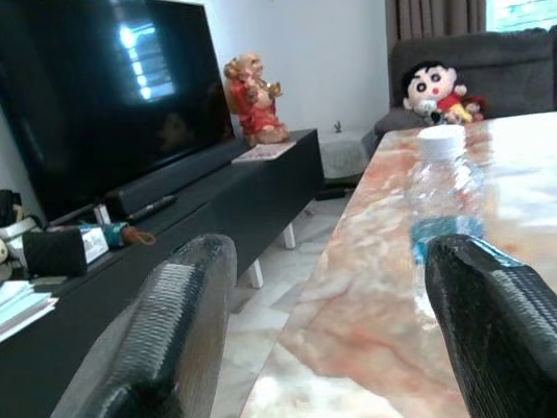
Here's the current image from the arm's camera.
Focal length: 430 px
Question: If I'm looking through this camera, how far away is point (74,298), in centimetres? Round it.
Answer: Roughly 90 centimetres.

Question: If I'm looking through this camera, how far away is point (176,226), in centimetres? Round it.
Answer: Roughly 119 centimetres.

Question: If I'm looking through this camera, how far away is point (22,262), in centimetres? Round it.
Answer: Roughly 101 centimetres.

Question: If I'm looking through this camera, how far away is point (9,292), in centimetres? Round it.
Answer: Roughly 82 centimetres.

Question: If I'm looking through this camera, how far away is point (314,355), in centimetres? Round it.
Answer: Roughly 30 centimetres.

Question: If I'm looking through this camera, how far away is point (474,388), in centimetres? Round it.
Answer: Roughly 8 centimetres.

